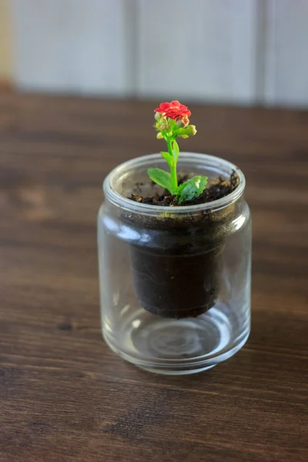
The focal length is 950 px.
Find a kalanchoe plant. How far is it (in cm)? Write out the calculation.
Location: (170, 132)
Edges: (169, 102), (181, 202)
Size in the image = sqrt((181 - 169)^2 + (202 - 102)^2) = 101 px
Actual size ≈ 4.9 cm
Distance from the camera = focal length * actual size / size in the image = 950 * 4.9 / 101 = 46.1 cm
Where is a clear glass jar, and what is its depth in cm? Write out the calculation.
Location: (173, 269)
Edges: (159, 154), (181, 373)
Size in the image = sqrt((181 - 159)^2 + (373 - 154)^2) = 220 px
Actual size ≈ 11.7 cm
Distance from the camera = focal length * actual size / size in the image = 950 * 11.7 / 220 = 50.5 cm
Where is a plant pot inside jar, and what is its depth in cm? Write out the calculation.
Location: (180, 254)
Edges: (160, 316), (212, 182)
Size in the image = sqrt((212 - 160)^2 + (316 - 182)^2) = 144 px
Actual size ≈ 7.4 cm
Distance from the camera = focal length * actual size / size in the image = 950 * 7.4 / 144 = 48.8 cm
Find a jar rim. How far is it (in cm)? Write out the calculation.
Location: (166, 209)
Edges: (103, 189), (245, 181)
Size in the image = sqrt((245 - 103)^2 + (189 - 181)^2) = 142 px
Actual size ≈ 7.3 cm
Distance from the camera = focal length * actual size / size in the image = 950 * 7.3 / 142 = 48.8 cm
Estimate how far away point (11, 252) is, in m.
0.612
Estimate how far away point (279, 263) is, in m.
0.591
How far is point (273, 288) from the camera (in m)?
0.566
